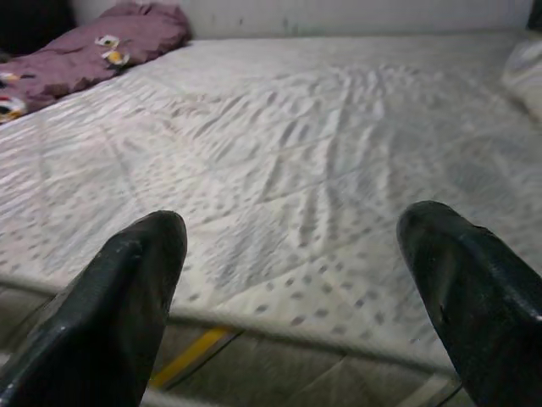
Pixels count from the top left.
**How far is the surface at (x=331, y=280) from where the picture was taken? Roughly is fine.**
~28cm

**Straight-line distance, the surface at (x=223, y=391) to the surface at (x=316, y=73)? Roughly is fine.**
~78cm

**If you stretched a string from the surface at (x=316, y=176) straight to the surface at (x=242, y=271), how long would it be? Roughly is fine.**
~18cm

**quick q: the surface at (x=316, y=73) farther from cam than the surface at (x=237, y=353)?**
yes

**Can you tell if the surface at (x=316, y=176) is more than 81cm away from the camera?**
no

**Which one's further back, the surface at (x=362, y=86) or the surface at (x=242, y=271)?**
the surface at (x=362, y=86)

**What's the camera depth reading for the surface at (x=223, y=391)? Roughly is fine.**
~26cm

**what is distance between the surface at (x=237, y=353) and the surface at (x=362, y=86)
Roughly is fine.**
~64cm

